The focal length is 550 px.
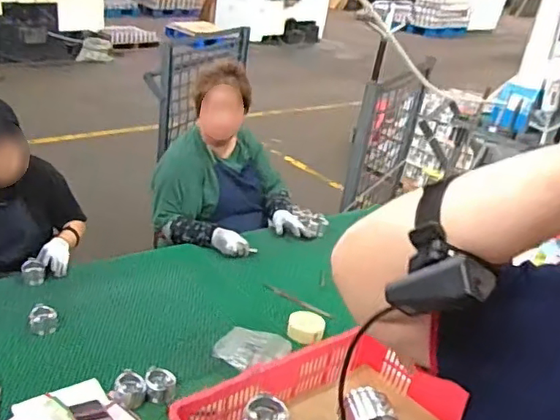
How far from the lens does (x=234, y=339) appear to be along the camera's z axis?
136.1cm

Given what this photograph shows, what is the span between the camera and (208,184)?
80.86 inches

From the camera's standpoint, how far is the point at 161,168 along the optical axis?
195.4cm

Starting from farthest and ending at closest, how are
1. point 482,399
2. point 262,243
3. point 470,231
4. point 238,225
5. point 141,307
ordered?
1. point 238,225
2. point 262,243
3. point 141,307
4. point 482,399
5. point 470,231

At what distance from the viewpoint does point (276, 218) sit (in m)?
2.062

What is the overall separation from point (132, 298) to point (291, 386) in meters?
0.613

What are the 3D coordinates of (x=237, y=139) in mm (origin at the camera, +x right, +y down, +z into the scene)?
(-167, -259, 2133)

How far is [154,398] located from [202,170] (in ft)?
3.368

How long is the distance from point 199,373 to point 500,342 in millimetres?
929

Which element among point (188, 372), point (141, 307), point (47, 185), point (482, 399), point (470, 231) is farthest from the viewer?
point (47, 185)

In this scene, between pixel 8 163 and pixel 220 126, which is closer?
pixel 8 163

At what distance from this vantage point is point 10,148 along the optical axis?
1.610 m

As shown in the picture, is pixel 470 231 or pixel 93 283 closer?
pixel 470 231

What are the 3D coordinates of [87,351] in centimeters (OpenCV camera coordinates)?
(-49.1, 35.9, 131.9)

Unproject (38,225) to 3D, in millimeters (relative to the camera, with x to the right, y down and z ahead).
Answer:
(-783, 40, 1697)

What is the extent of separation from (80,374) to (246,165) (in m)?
1.104

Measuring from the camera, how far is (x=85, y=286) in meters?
1.604

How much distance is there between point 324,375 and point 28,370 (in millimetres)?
718

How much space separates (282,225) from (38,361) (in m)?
1.020

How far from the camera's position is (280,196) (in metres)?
2.184

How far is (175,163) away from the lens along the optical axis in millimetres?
1973

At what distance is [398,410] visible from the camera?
3.777ft

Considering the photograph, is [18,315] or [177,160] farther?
[177,160]
